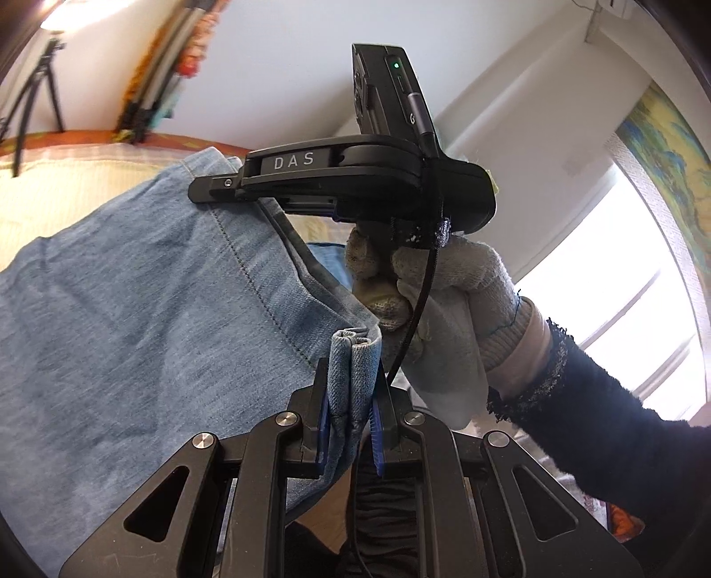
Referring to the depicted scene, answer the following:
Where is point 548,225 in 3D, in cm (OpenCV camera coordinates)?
(120.2, -43.0, 129.8)

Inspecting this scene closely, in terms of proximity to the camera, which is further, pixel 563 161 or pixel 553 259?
pixel 553 259

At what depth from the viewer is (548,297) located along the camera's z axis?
152.8cm

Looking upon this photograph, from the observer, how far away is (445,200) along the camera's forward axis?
0.118m

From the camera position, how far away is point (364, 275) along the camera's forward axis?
15.9cm

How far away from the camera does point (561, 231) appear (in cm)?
127.2

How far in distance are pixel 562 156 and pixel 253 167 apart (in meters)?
1.744

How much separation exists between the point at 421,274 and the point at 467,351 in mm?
62

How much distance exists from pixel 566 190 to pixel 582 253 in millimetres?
449

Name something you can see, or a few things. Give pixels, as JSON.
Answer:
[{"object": "bed", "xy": [53, 200]}, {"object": "jeans", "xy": [133, 334]}, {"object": "black cable", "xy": [418, 311]}, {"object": "dark sleeve", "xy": [600, 423]}]

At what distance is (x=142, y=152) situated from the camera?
319 millimetres

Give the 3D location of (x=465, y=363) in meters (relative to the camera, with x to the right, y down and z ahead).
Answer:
(0.075, 0.045, 0.164)

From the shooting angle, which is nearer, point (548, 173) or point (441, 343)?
point (441, 343)

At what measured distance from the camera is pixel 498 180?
4.160ft

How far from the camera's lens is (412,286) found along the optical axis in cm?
15.1

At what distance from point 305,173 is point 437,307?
0.344ft

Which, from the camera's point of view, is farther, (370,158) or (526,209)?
(526,209)

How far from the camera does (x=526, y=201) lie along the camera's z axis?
1.274 meters
